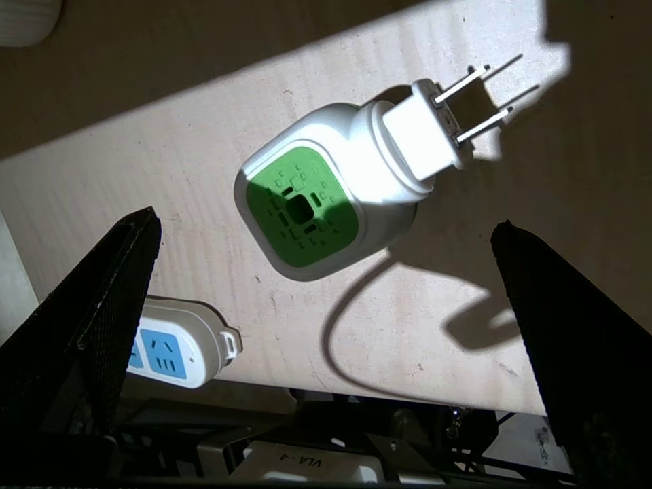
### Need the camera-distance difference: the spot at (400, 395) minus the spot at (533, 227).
5.5 centimeters

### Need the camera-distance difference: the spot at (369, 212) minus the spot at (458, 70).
-4.1 centimeters

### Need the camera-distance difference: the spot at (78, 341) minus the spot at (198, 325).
-19.6 centimeters

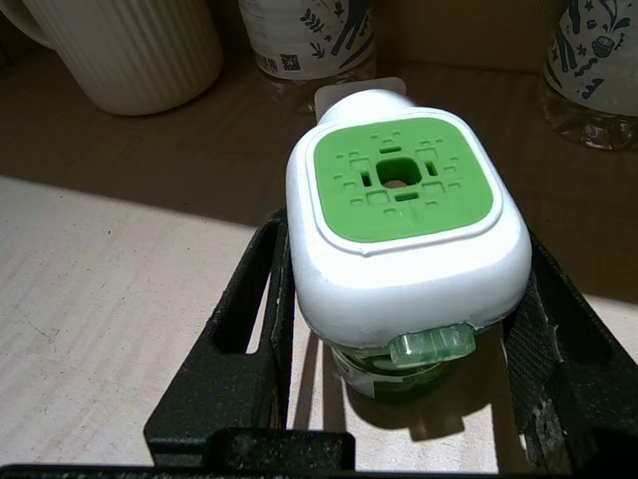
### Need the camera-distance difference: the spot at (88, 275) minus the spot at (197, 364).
12.1 centimeters

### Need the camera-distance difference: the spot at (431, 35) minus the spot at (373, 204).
16.0 centimeters

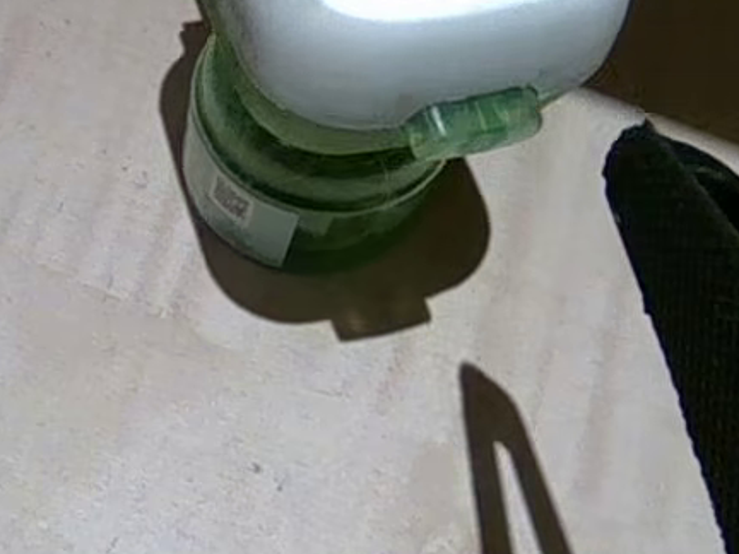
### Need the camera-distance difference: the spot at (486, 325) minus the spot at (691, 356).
8.9 centimeters

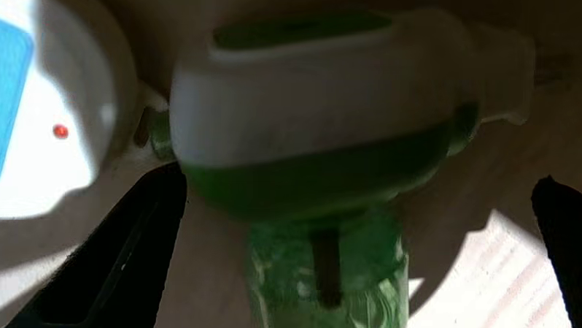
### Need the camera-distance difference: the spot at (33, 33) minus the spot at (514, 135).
-2.8 centimeters

